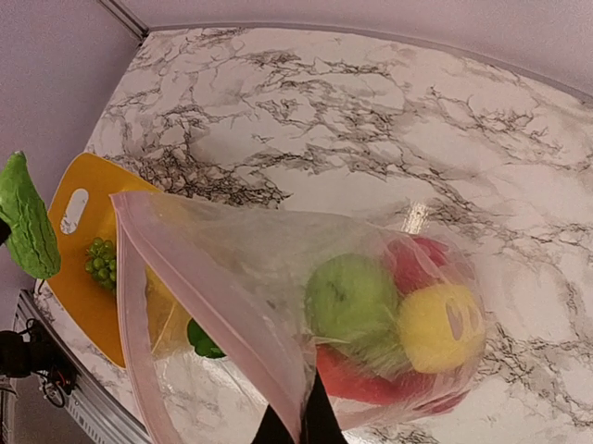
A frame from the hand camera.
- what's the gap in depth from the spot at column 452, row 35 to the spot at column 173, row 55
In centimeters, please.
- approx. 19.4 cm
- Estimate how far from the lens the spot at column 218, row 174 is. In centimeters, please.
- approx. 45.6 cm
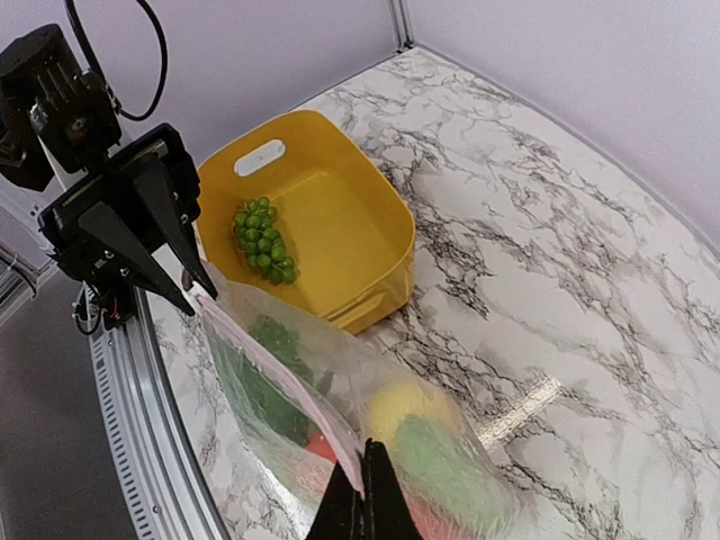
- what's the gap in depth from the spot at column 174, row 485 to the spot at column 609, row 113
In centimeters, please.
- approx. 6.0 cm
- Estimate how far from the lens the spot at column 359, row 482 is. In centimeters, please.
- approx. 7.9 cm
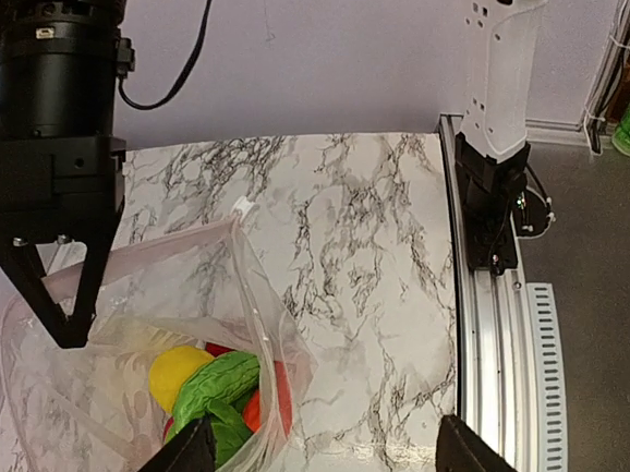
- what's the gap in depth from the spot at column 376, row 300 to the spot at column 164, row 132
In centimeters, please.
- approx. 28.2 cm
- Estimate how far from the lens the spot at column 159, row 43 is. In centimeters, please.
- approx. 55.2 cm
